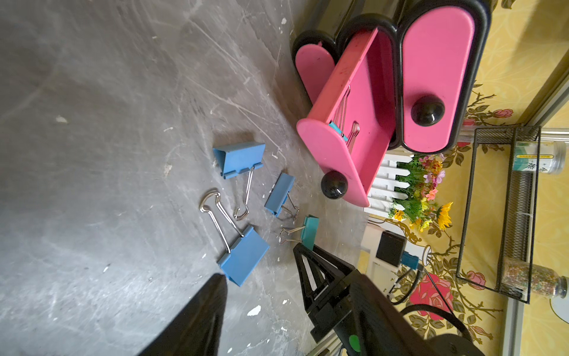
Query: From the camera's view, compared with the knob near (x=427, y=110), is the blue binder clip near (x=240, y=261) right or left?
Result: left
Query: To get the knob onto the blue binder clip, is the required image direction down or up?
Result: down
